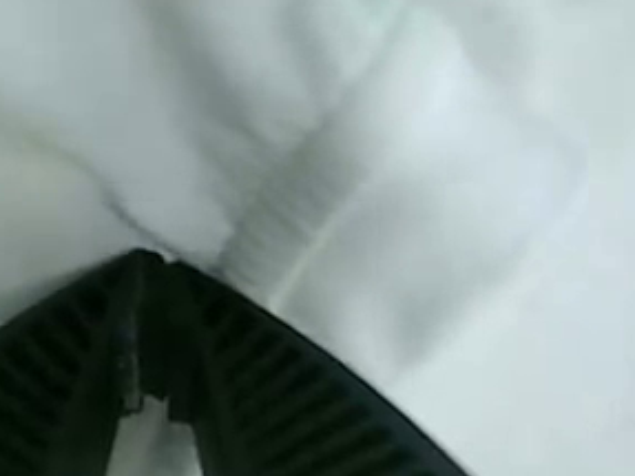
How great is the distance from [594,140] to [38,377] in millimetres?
67

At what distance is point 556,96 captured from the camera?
0.114m

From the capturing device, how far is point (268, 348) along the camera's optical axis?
11.2cm

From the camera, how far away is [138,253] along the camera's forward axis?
126mm

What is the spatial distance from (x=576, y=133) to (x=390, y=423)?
0.040m

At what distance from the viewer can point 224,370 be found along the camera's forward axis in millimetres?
109

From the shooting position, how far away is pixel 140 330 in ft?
0.402

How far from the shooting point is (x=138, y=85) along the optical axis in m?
0.113

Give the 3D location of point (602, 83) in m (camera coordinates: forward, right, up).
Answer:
(0.114, 0.032, 0.017)

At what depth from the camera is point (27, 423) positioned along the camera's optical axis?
0.099 m

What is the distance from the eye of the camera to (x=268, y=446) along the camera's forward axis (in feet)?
0.328

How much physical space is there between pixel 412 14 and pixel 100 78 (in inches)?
1.42

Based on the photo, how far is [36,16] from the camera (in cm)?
10.7

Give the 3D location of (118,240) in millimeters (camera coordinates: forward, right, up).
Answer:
(125, -25, 0)

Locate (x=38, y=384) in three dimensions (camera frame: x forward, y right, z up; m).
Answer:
(0.105, -0.029, -0.015)
